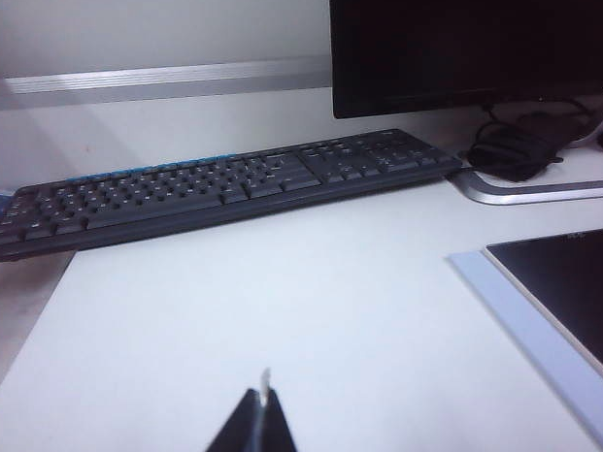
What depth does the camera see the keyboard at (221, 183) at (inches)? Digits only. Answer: 16.6
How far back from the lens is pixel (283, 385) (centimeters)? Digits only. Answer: 23.5
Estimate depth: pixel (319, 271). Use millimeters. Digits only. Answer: 328
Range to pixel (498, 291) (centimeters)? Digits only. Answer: 29.5
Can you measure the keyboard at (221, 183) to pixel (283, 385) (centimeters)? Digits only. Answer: 23.4
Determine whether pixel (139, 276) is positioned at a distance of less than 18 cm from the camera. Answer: no
